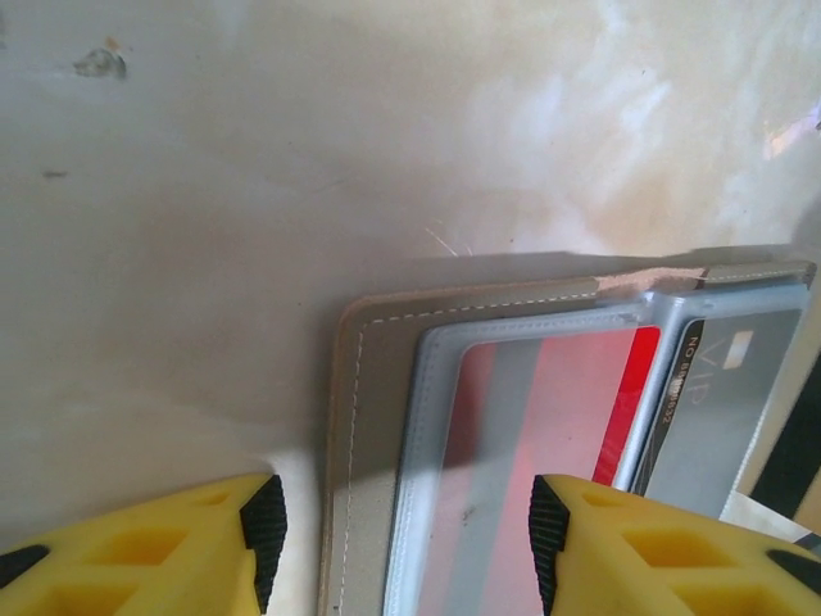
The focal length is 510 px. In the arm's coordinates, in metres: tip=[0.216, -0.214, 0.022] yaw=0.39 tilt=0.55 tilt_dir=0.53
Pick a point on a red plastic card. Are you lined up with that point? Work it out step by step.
Red plastic card: at (539, 411)
Going straight down, the gripper lands at: (396, 485)
Gap right in the picture ≈ 0.033 m
Gap up in the picture ≈ 0.007 m
Picture right, in the arm's axes = (cos(yaw), sin(yaw)) = (cos(0.39), sin(0.39)) = (0.925, 0.380)
Picture up, in the arm's axes = (-sin(yaw), cos(yaw)) = (-0.380, 0.925)
Move = gap right * picture right + gap up * picture up = 0.033 * (0.925, 0.380) + 0.007 * (-0.380, 0.925) = (0.028, 0.019) m
Target = tip + move = (0.216, -0.214) + (0.028, 0.019) = (0.244, -0.195) m
Length of the move = sqrt(0.028^2 + 0.019^2) = 0.034 m
Lined up (within 0.02 m)? 0.034 >= 0.02, so no
